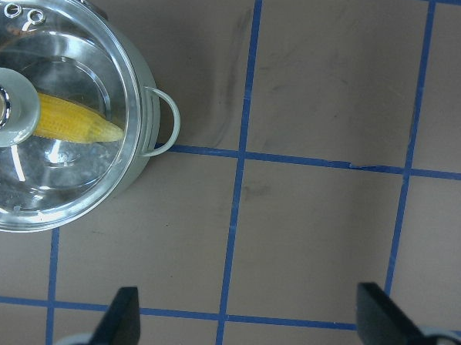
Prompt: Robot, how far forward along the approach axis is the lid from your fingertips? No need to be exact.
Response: 245 mm

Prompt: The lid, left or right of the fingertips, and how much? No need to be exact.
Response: left 174 mm

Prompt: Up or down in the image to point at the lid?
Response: up

